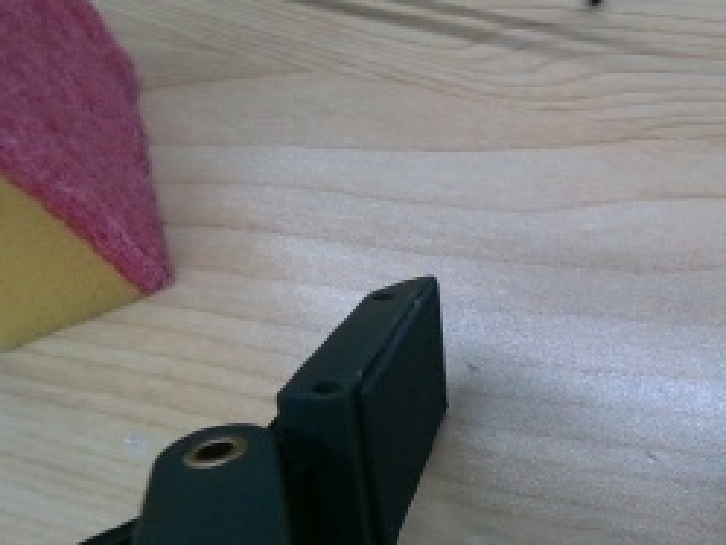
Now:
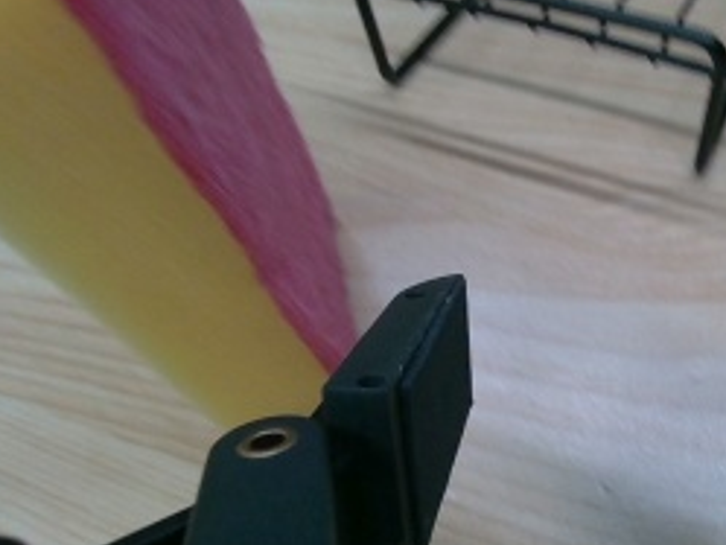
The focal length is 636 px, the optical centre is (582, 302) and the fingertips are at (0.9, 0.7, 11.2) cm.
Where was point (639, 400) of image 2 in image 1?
[516, 261]
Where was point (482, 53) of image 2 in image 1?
out of view
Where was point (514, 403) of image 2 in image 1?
[359, 275]
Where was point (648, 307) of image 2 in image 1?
[529, 154]
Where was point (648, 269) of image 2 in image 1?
[529, 112]
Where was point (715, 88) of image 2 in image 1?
out of view
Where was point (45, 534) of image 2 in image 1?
out of view
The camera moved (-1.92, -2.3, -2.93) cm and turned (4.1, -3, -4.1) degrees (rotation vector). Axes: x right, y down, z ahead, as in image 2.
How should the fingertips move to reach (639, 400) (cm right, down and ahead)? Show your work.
Match in image 1: (516, 261)
Lens distortion: small
Corrected for the turn = (516, 261) rotated by (-4.1, 3, 4.1) degrees = (551, 303)
Parallax in y = 303 - 400 = -97 px
Pixels from centre = 303 - 302 = 1 px
Depth = (focal length * move down - pixels from centre * move ahead) / parallax = (636 * (-2.3) - 1 * (-2.93)) / (-97) = (-1462.8 - (-2.93)) / (-97) = -1459.87 / (-97) = 15.1 cm
Right of the camera = (x - centre x) * depth / focal length = (639 - 582) * 15.1 / 636 = 1.4 cm
Down from the camera = (y - centre y) * depth / focal length = (400 - 302) * 15.1 / 636 = 2.3 cm
Offset = (right, down, depth) - fingertips = (1.4, 2.3, 15.1) - (0.9, 0.7, 11.2) = (0.5, 1.6, 3.9) cm
Between the fingers? no
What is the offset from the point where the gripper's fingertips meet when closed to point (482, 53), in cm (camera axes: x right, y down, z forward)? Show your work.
Match in image 1: out of view, so can't triangulate
Estimated depth ≈ 22.1 cm
Right of the camera = (x - centre x) * depth / focal length = (482 - 582) * 22.1 / 636 = -3.5 cm
Down from the camera = (y - centre y) * depth / focal length = (53 - 302) * 22.1 / 636 = -8.7 cm
Offset = (right, down, depth) - fingertips = (-3.5, -8.7, 22.1) - (0.9, 0.7, 11.2) = (-4.4, -9.4, 10.9) cm
Between the fingers? no
